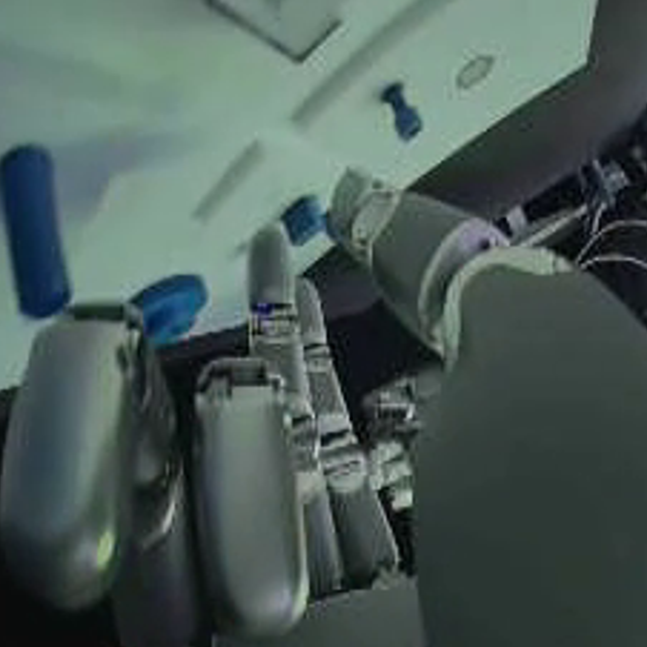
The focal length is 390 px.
Please report the distance between the lens and the point at x=196, y=93. Report lengths in millimeters. Format: JSON
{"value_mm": 128}
Estimate depth: the point at x=164, y=124. Report lengths in millimeters. Format: JSON
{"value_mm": 134}
Distance, the point at x=138, y=198 to the point at x=196, y=93 in millimeters? Format: JSON
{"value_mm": 52}
By how much does the camera's distance to the point at x=138, y=198 exceed its distance to the point at x=302, y=61 in millimeters? Format: JSON
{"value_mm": 49}
